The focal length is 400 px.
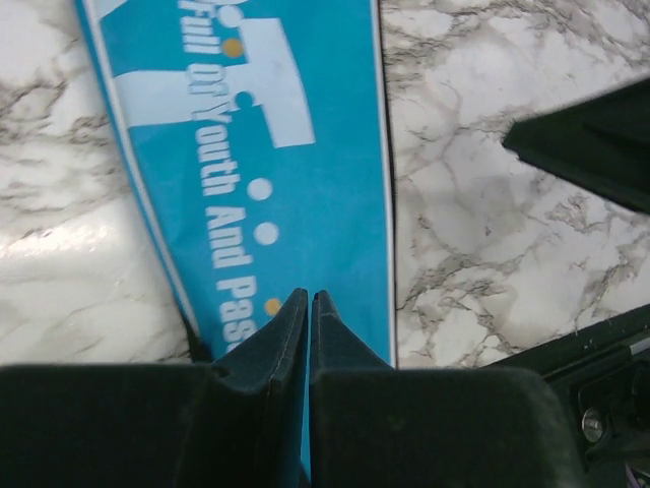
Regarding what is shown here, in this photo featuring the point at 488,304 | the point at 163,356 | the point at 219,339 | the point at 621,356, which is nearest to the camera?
the point at 219,339

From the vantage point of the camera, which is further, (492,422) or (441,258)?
(441,258)

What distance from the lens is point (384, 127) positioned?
0.246 m

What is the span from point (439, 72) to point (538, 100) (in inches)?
5.00

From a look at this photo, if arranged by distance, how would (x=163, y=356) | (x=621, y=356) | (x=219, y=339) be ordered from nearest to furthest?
(x=219, y=339)
(x=163, y=356)
(x=621, y=356)

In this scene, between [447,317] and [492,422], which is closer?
[492,422]

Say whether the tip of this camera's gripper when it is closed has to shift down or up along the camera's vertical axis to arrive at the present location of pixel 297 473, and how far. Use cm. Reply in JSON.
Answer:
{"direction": "down", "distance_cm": 2.5}

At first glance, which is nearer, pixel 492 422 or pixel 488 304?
pixel 492 422

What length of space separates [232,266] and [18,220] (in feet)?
0.358

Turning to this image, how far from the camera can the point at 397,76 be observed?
1.029 ft

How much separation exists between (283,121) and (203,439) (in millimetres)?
209

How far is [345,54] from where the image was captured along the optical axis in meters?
0.245

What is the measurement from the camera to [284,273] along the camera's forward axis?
21.2 centimetres

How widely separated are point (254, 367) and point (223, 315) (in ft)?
0.422

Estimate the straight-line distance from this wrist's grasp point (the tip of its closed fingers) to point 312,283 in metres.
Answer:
0.068

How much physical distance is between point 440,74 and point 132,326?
0.301m

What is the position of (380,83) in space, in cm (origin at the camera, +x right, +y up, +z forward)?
(3.3, 10.4, 24.9)

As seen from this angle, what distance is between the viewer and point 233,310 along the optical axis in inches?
7.95

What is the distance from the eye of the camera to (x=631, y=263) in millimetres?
431

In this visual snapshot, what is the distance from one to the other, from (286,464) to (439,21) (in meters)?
0.371

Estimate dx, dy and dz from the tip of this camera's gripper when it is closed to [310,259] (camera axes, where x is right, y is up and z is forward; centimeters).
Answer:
(-0.3, 1.3, 6.9)

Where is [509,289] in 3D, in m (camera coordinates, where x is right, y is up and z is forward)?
(0.158, -0.035, 0.345)

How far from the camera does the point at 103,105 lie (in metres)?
0.220

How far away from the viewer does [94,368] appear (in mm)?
35

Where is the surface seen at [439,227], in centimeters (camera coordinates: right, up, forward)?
(8.9, 1.7, 31.7)

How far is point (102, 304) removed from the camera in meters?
0.210

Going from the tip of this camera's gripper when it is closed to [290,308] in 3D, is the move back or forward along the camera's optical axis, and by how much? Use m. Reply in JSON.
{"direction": "back", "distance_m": 0.027}
